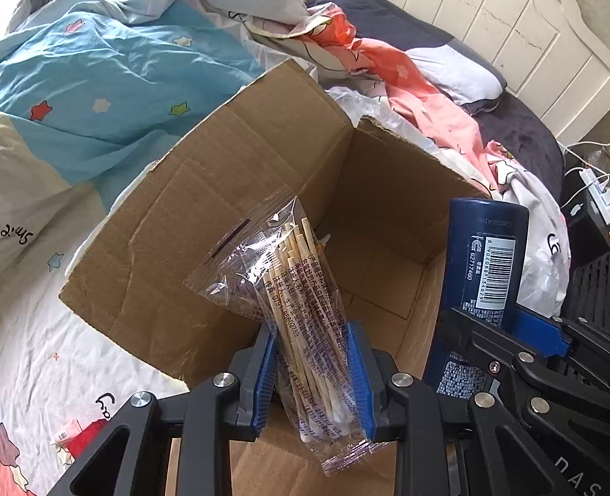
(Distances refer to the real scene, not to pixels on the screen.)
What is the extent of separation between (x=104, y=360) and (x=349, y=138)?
1.210ft

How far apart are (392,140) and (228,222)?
16.4 centimetres

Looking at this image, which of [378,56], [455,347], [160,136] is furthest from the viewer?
[378,56]

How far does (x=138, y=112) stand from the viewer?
320 mm

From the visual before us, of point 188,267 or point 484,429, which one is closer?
point 484,429

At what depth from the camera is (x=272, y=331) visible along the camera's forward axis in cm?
10.7

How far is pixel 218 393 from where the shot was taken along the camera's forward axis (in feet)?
0.232

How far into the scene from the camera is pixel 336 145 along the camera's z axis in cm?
21.3

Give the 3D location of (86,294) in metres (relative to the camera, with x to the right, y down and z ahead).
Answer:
(-0.109, 0.022, 0.106)

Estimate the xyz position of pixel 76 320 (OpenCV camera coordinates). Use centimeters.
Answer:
(-30.5, 9.2, 26.8)

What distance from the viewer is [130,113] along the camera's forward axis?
12.32 inches

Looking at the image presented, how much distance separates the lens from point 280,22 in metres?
0.378

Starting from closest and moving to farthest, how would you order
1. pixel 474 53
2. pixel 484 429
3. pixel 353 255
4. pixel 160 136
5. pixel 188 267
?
pixel 484 429, pixel 188 267, pixel 353 255, pixel 160 136, pixel 474 53

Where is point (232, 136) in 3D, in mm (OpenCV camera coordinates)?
(-45, -70, 161)

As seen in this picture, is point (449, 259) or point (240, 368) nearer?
point (240, 368)

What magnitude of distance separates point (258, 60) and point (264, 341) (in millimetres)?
460

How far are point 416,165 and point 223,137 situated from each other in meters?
0.174

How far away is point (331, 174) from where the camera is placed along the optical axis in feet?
0.806

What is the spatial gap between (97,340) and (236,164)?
29.3cm

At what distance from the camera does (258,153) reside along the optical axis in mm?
170

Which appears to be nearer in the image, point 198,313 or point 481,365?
point 481,365

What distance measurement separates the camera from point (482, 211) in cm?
10.2

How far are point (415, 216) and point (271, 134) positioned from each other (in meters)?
0.193
